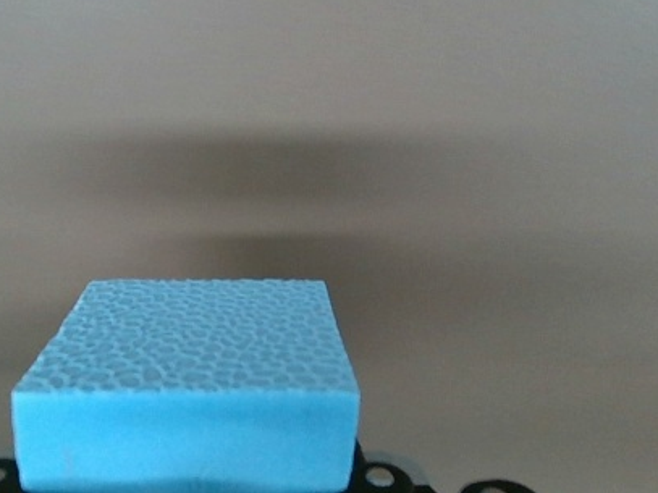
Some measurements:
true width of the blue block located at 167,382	6 centimetres
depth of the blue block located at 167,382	11 centimetres
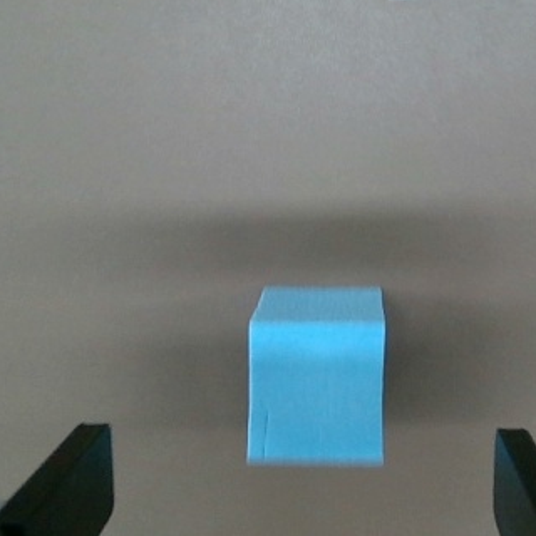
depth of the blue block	27 centimetres
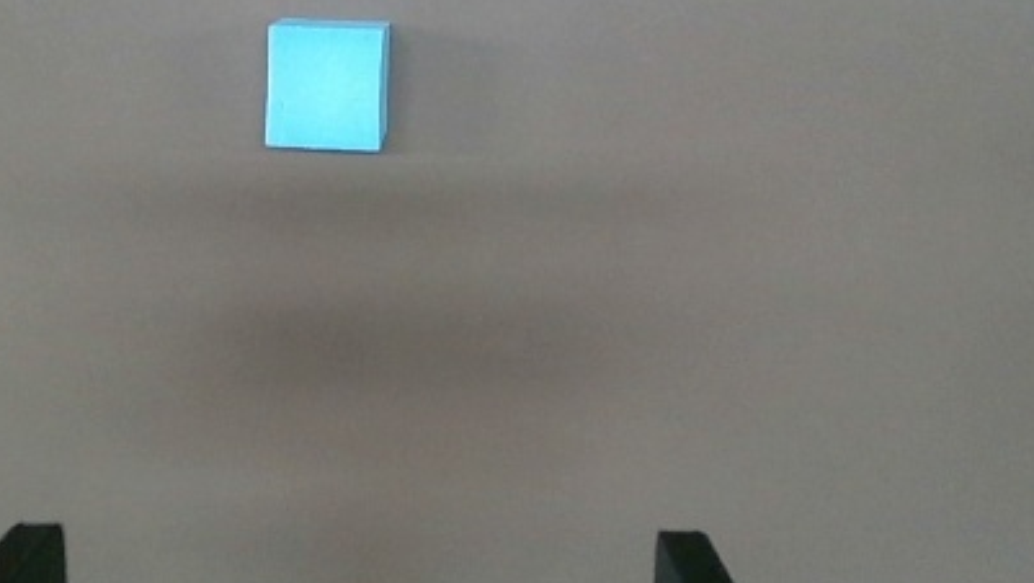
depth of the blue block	50 centimetres
